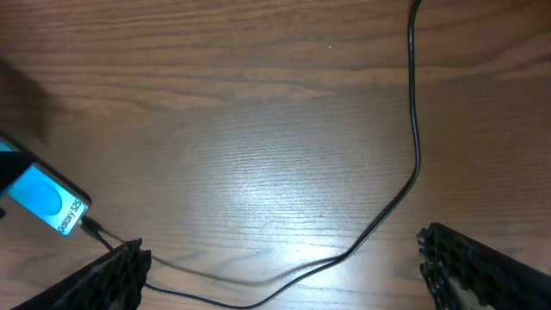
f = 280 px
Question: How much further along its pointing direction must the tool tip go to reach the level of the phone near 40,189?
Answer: 8 in

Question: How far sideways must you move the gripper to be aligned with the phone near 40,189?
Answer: 11 in left

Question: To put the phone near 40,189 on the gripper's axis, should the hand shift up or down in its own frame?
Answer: down

